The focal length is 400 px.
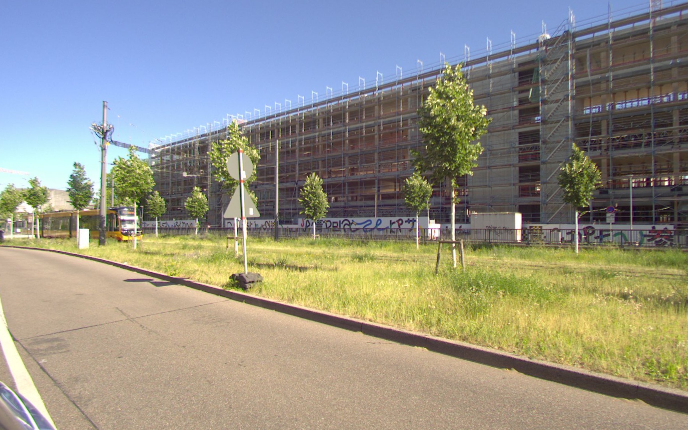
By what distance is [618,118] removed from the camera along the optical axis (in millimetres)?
38533

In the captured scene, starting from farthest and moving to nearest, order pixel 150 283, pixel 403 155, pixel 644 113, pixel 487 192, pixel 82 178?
pixel 403 155, pixel 487 192, pixel 644 113, pixel 82 178, pixel 150 283

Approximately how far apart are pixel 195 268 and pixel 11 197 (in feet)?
142

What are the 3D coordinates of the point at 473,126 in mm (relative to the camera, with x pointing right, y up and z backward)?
(3180, 2110, -9776)

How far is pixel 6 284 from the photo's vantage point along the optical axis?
408 inches

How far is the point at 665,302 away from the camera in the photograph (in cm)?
655

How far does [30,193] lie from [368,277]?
125 feet

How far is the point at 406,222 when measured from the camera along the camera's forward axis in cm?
4398

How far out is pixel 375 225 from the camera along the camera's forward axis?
46885 mm

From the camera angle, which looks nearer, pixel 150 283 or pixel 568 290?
pixel 568 290

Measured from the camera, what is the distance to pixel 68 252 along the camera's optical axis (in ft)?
70.2

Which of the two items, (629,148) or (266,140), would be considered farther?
(266,140)

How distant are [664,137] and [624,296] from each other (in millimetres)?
37516

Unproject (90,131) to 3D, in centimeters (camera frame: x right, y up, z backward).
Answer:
(-1669, 536, -2625)

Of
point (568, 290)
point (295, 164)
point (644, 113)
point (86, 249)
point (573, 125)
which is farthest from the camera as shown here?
point (295, 164)

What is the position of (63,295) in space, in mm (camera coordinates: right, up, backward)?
(-5905, -1655, -8380)

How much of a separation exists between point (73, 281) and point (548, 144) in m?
43.1

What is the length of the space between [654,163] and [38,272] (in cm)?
4944

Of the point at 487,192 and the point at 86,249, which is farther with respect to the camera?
the point at 487,192

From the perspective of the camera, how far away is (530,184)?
41.8 metres

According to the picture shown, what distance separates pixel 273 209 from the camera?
66.6 m

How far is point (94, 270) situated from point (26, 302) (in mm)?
5789

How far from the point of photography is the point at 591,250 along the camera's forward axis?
2291cm
